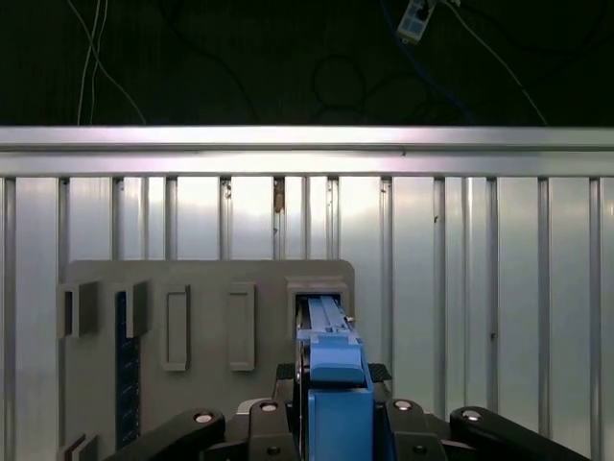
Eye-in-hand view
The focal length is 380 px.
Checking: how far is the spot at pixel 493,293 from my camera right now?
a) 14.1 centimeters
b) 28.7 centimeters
b

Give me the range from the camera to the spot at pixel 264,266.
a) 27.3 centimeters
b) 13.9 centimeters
a

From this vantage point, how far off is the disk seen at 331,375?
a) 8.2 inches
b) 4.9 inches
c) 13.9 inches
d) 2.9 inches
b

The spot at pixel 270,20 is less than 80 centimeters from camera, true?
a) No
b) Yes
a

